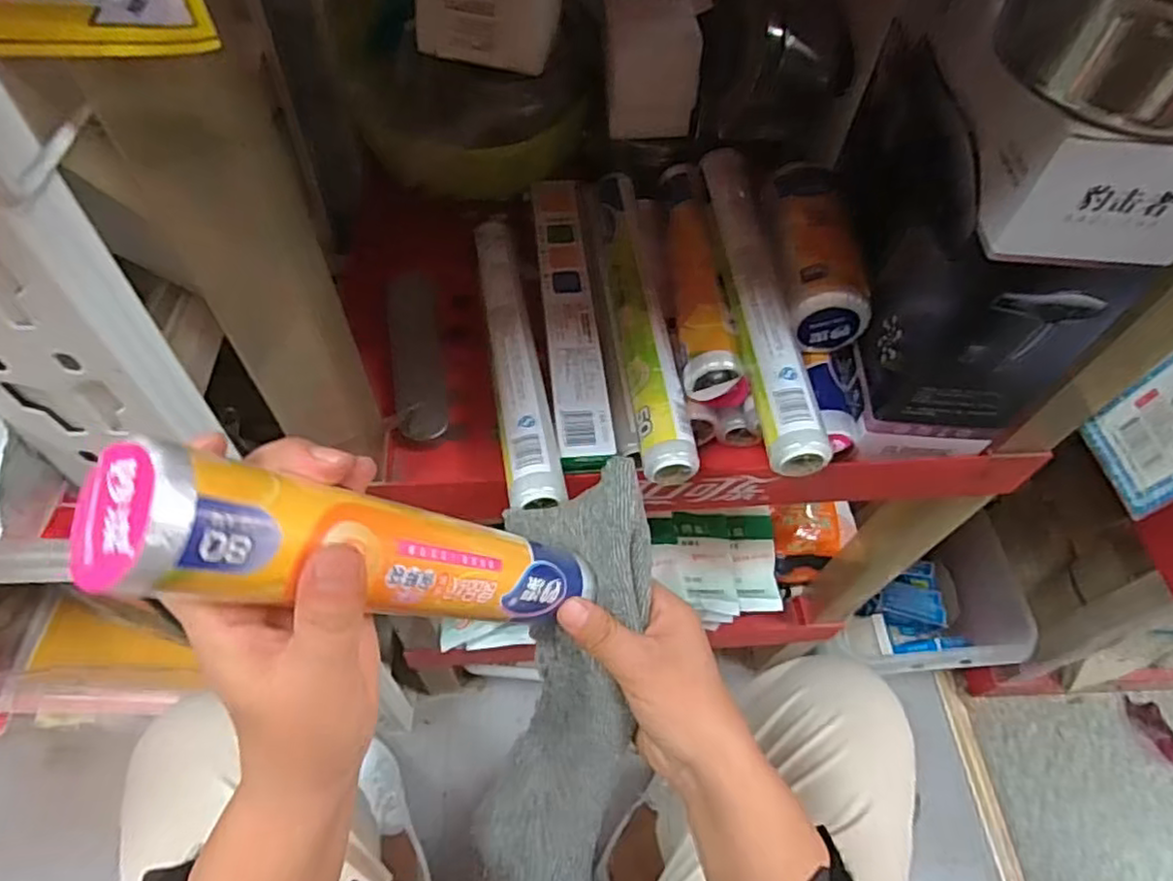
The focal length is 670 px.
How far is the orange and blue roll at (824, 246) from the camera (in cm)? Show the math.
Edges: (799, 163), (839, 349)
Actual size ≈ 15.3 cm
Size in the image = √((839 - 799)² + (349 - 163)²) = 190 px
Depth = focal length × actual size / size in the image = 670 × 15.3 / 190 = 54.0 cm
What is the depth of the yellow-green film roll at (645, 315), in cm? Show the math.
Edges: (610, 174), (675, 484)
Actual size ≈ 24.6 cm
Size in the image = √((675 - 610)² + (484 - 174)²) = 317 px
Depth = focal length × actual size / size in the image = 670 × 24.6 / 317 = 52.0 cm
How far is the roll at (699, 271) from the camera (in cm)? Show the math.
Edges: (667, 168), (722, 408)
Actual size ≈ 19.9 cm
Size in the image = √((722 - 667)² + (408 - 168)²) = 246 px
Depth = focal length × actual size / size in the image = 670 × 19.9 / 246 = 54.2 cm
